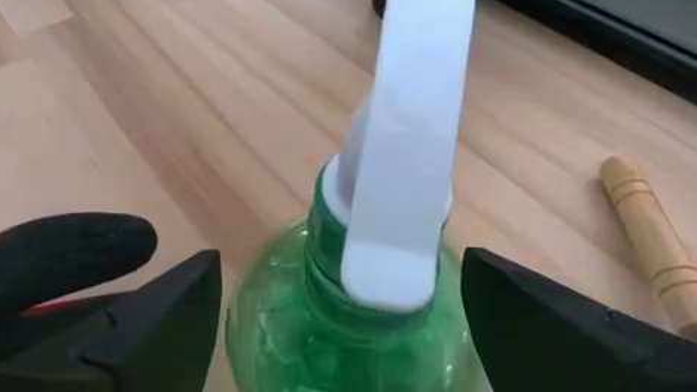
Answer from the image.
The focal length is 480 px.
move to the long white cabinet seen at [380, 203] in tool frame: no long white cabinet in this image
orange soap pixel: not in the image
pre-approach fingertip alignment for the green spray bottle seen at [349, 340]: 0.3 centimetres right / 2.8 centimetres down
